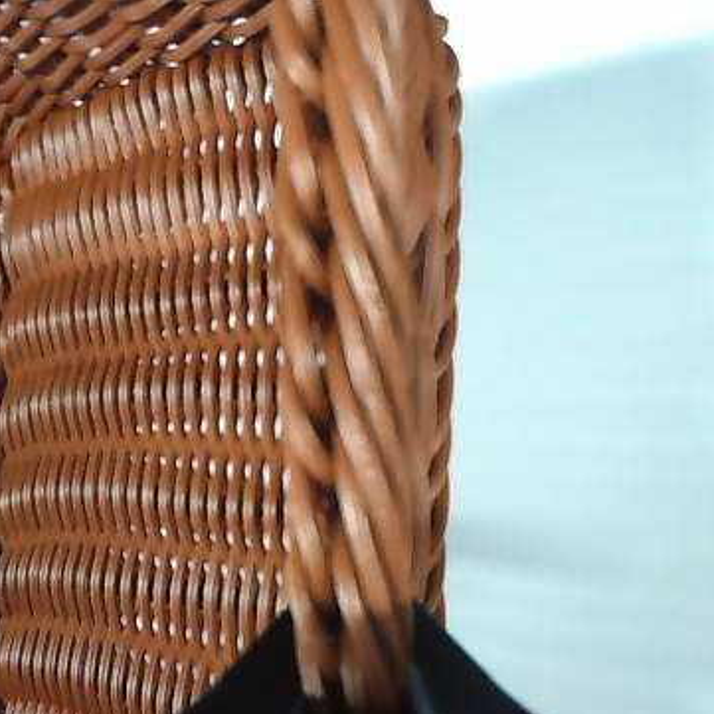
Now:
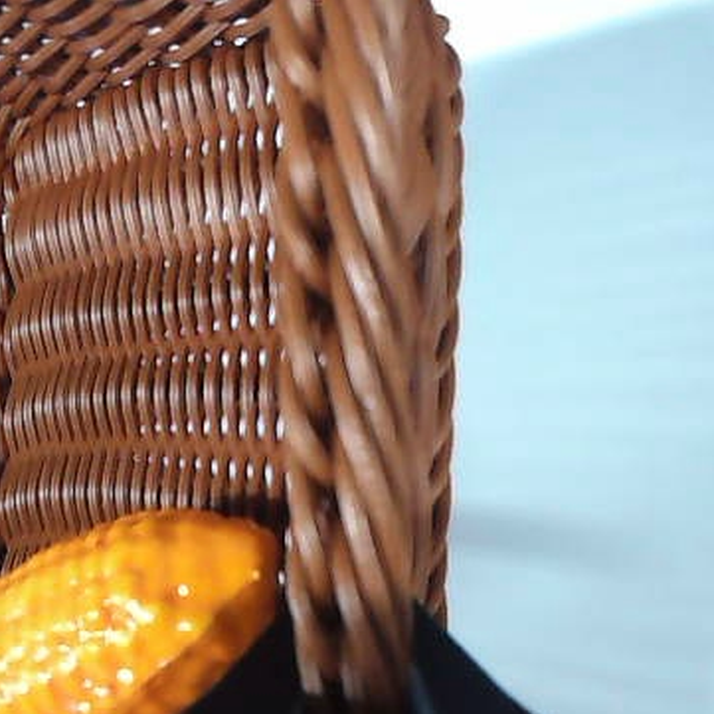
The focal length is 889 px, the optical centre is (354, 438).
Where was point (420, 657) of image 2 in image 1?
on the gripper
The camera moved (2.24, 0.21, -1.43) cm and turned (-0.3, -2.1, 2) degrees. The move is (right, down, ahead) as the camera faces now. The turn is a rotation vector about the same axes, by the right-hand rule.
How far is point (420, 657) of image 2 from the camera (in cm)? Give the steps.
Match in image 1: it moves with the camera, so can't triangulate
Estimated depth: about 10.4 cm
